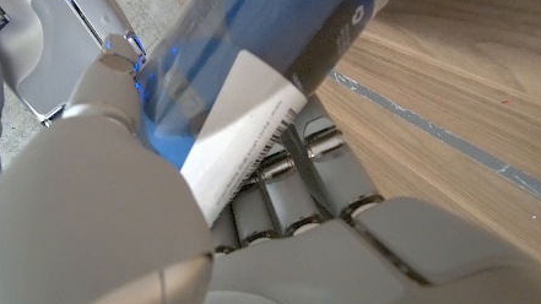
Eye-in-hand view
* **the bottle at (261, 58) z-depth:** 3.6 inches
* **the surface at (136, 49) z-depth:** 7.3 inches
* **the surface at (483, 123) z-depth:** 9.5 inches
